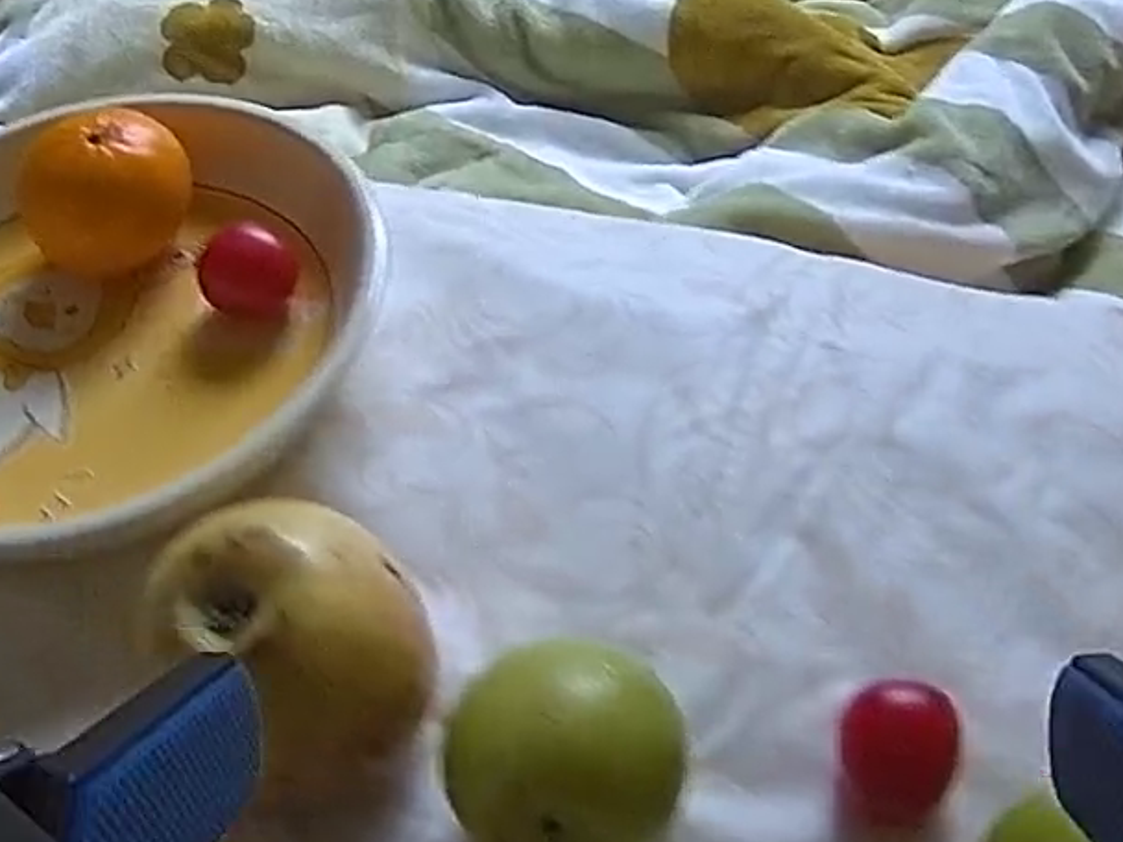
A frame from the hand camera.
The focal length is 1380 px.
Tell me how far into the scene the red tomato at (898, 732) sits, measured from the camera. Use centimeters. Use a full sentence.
The range from the camera to the red tomato at (898, 732) is 29.5 centimeters.

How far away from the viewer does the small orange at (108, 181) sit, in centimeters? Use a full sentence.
The small orange at (108, 181) appears at a camera distance of 40.1 centimeters.

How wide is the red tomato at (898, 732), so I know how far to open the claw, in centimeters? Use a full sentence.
The real width of the red tomato at (898, 732) is roughly 2.7 centimeters.

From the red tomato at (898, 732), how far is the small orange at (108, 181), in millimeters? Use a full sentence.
The distance of the red tomato at (898, 732) from the small orange at (108, 181) is about 281 millimeters.

